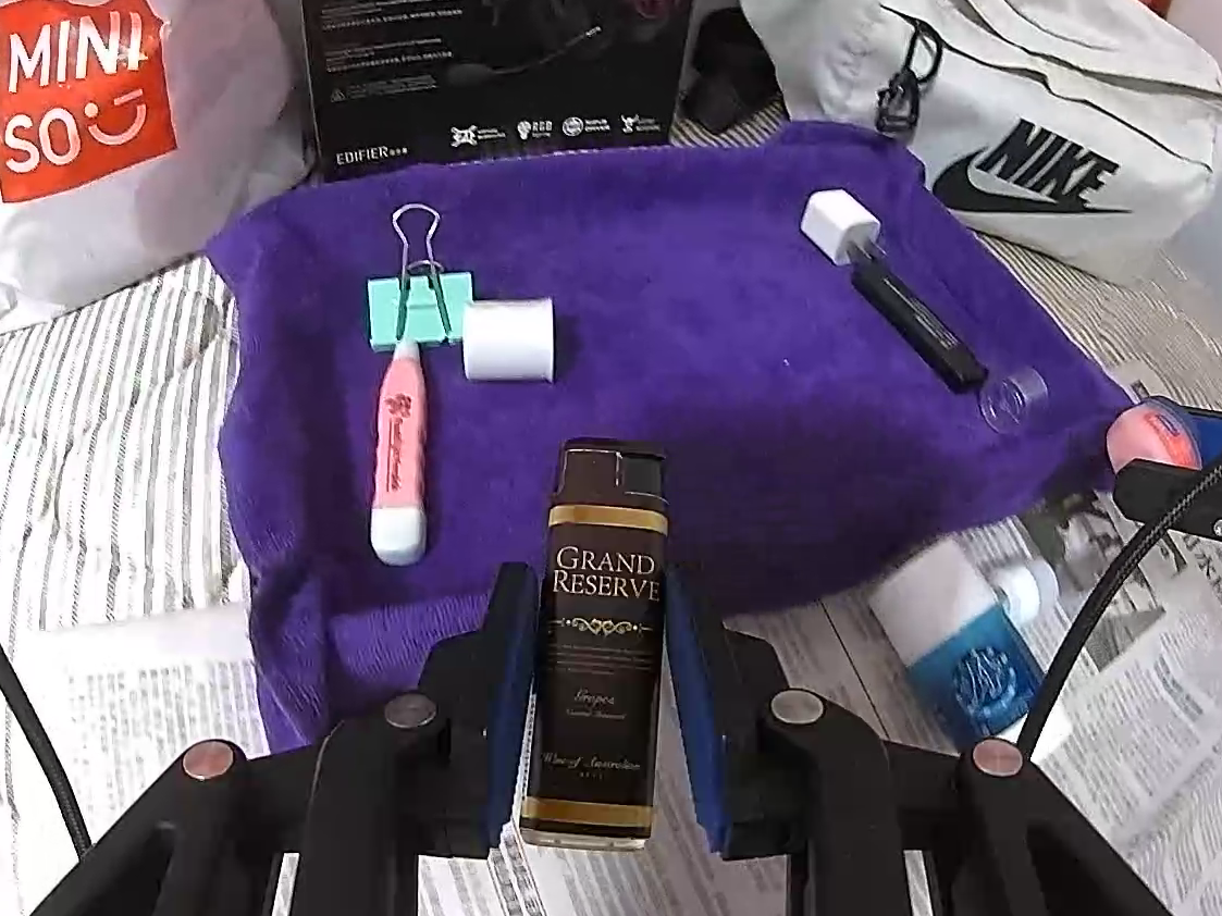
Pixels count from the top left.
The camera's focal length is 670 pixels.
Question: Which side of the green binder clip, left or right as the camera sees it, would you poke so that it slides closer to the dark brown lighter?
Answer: left

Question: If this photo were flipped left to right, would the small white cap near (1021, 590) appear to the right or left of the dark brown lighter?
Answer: left

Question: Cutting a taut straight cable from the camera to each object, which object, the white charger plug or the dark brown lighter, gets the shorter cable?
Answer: the dark brown lighter

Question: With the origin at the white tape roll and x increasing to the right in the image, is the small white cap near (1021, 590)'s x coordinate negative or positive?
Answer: positive

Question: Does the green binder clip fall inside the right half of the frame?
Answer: no

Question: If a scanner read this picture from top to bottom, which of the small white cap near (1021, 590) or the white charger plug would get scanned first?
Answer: the white charger plug

